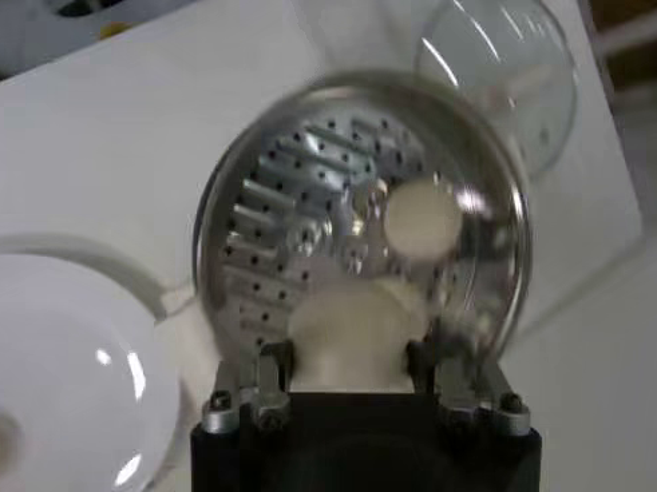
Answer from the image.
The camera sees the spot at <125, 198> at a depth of 47.8 cm.
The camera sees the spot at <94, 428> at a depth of 48.2 cm.
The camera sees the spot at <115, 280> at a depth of 48.0 cm.
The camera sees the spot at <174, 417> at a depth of 50.1 cm.
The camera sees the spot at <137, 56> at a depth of 47.2 cm.
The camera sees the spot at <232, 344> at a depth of 37.3 cm.
